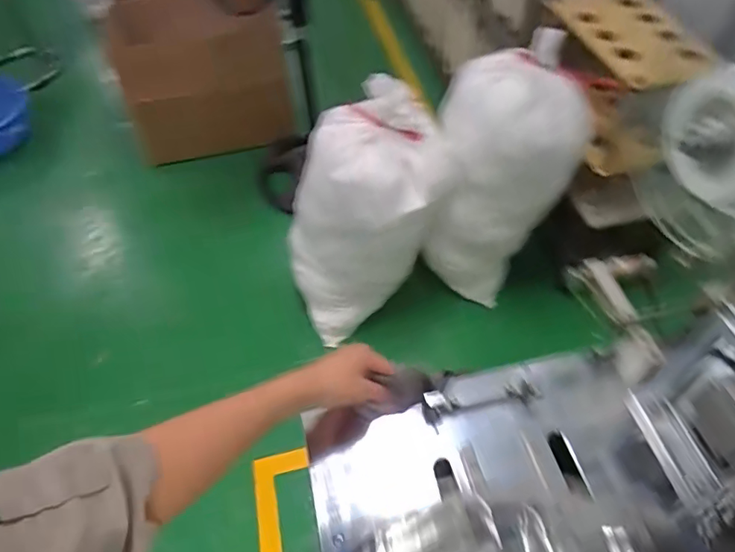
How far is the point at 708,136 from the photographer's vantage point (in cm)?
52.0

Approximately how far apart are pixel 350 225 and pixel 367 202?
0.383 ft

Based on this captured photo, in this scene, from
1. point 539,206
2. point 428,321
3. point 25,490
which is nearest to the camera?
point 25,490

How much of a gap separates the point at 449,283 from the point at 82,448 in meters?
1.30

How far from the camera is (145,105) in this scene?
2406 millimetres

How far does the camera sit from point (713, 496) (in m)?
0.60

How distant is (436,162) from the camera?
4.137 feet

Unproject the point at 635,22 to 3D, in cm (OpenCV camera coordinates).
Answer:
(70.1, -66.4, 136.6)

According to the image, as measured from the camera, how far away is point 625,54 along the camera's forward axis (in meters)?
1.29

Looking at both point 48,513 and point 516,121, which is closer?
point 48,513

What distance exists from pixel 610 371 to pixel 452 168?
74.2cm

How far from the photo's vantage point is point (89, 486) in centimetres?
36.2

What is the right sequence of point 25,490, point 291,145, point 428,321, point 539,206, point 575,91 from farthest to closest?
point 291,145 > point 428,321 > point 539,206 > point 575,91 > point 25,490

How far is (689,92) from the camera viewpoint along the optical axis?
0.56 meters

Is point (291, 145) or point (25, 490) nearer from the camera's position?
point (25, 490)

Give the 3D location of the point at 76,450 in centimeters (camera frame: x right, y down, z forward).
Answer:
(-22.0, 13.2, 39.4)

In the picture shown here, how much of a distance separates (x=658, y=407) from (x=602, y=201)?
97.4 cm

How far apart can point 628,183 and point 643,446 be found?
97.9 cm

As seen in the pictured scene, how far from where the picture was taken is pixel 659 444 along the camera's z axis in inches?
24.73

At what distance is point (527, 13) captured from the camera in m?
1.68

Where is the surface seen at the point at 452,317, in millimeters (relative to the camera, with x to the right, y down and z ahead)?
(267, 131, 1651)

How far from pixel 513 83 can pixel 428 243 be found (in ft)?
1.51

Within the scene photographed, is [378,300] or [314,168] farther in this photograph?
[378,300]
